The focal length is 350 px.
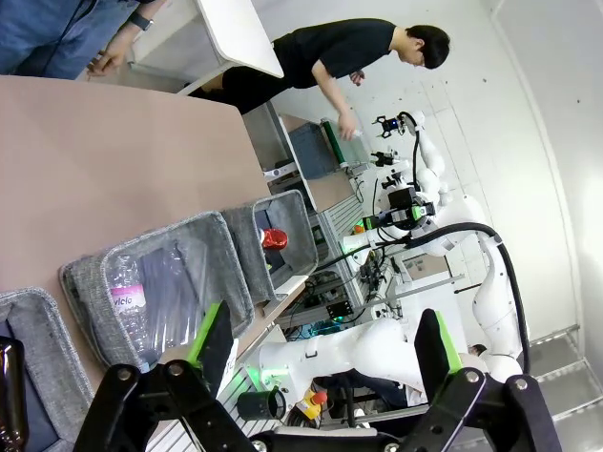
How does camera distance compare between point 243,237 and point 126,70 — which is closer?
point 243,237

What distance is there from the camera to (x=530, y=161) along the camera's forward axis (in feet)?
9.250

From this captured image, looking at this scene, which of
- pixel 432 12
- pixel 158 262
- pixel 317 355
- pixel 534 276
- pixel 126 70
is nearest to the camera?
pixel 158 262

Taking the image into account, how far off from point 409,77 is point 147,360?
3.283 meters

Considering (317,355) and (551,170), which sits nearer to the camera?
(317,355)

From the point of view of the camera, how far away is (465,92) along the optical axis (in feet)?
9.469

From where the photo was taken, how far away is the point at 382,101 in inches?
124.83

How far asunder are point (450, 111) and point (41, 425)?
11.410 feet

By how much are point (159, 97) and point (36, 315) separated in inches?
21.78

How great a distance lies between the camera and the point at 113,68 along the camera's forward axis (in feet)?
2.290

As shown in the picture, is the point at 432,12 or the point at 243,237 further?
the point at 432,12

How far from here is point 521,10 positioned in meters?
2.060

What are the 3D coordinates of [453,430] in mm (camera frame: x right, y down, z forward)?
(40, 54, 74)

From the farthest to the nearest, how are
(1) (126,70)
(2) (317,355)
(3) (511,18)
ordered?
(3) (511,18) > (1) (126,70) > (2) (317,355)

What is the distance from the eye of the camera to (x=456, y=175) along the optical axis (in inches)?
122.49

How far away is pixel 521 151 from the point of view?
9.278ft

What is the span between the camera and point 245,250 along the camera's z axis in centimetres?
71.1

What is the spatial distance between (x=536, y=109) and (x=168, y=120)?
3.324m

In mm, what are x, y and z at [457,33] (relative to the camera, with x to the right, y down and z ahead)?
(1499, -1857, 2742)

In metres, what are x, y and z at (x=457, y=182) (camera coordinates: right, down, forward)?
(1.517, -0.425, 3.122)

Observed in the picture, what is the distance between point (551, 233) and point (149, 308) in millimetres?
3656

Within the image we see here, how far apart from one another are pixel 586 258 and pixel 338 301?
8.138ft

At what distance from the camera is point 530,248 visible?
9.805 ft
